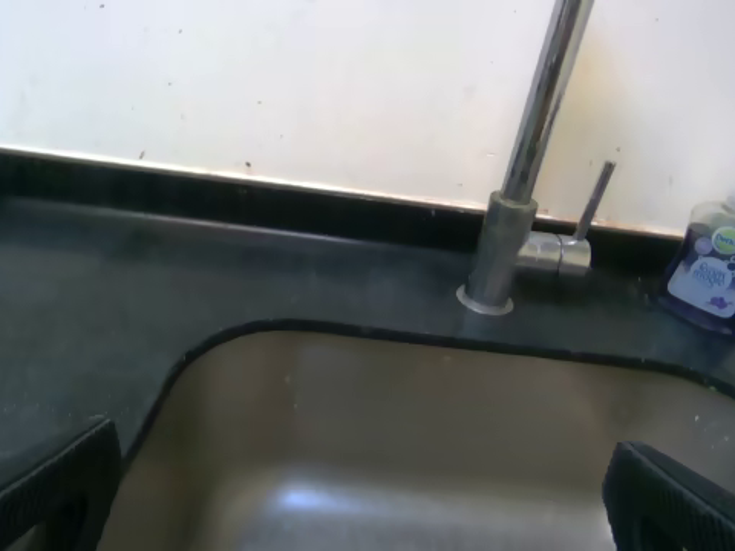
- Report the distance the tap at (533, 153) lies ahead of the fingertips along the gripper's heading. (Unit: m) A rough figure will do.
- 0.28 metres
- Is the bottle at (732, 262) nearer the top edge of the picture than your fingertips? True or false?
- true
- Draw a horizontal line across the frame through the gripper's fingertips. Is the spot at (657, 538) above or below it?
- below
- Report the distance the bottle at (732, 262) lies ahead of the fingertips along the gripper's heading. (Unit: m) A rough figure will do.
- 0.30 metres
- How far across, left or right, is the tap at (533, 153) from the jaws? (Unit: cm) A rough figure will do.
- right 11 centimetres
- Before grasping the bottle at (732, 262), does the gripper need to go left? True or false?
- false
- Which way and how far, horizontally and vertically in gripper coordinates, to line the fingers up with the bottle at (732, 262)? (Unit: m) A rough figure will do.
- right 0.29 metres, down 0.10 metres
